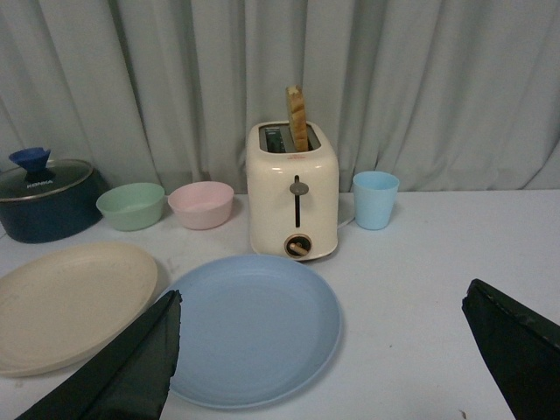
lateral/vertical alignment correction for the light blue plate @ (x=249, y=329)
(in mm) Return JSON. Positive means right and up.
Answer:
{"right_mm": -45, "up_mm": -257}
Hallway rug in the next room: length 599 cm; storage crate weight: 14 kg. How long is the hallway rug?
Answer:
599 cm
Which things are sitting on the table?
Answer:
Toaster, bread, lidded pot, two bowls, cup, blue plate, beige oval plate
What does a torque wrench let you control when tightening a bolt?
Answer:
The amount of torque applied
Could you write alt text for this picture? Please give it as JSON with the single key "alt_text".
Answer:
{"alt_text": "A cream toaster with bread sticking out of it, surrounded by bowls, plates, a cup and a lidded pot on a white table"}
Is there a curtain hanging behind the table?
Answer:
Yes, a pale grey one.
